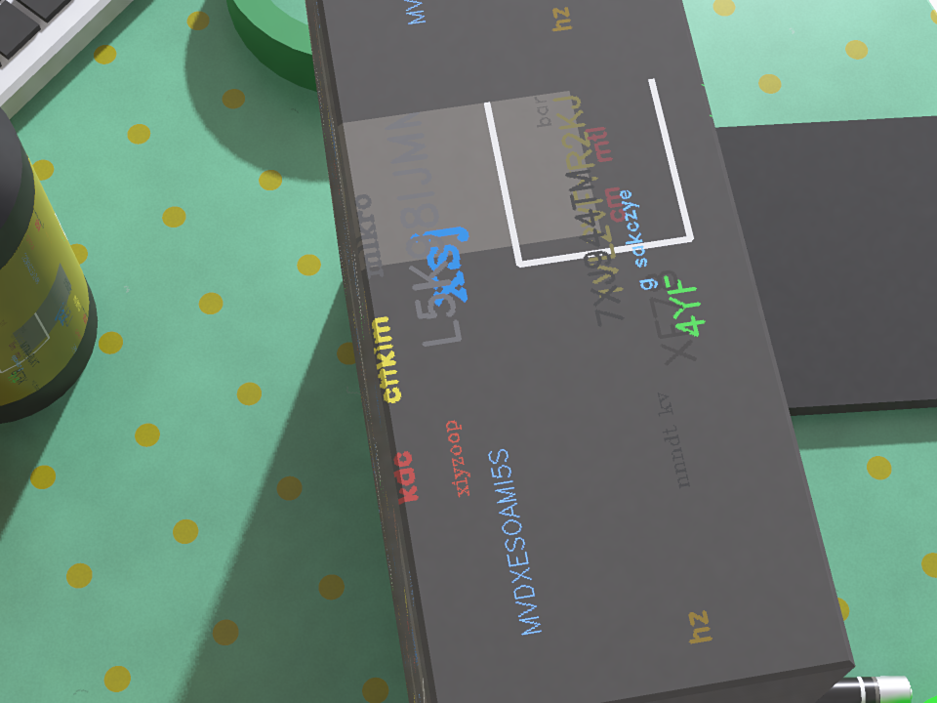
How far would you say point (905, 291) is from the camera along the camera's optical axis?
1.795 feet

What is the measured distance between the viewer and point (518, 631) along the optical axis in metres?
0.212

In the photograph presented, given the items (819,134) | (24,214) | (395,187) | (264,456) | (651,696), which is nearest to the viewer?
(651,696)

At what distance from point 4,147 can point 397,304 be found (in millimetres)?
250

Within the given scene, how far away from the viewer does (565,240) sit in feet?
0.767

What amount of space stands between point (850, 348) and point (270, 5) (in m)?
0.226

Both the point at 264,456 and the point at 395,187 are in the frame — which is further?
the point at 264,456

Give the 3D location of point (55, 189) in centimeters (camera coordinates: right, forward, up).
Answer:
(-14.1, 56.6, 5.5)

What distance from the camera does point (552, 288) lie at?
0.231m

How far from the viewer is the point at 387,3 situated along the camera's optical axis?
0.248 meters

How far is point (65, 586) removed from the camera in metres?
0.514

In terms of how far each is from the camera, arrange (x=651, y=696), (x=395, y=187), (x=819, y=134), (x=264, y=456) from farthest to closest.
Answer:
(x=819, y=134) → (x=264, y=456) → (x=395, y=187) → (x=651, y=696)

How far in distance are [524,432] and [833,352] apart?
335 mm

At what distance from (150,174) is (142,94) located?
3.2 cm

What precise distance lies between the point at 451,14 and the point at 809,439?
31.9 cm

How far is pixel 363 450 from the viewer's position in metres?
0.532

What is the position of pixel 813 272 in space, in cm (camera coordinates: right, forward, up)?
(11.4, 54.9, 2.6)

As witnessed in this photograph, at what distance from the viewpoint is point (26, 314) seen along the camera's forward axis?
1.585 ft

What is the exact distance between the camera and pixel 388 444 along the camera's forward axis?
22.5 centimetres

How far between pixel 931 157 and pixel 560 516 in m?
0.387

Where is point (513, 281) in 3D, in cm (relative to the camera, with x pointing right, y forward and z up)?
(0.6, 23.1, 1.0)

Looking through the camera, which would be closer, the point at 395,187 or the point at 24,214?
the point at 395,187
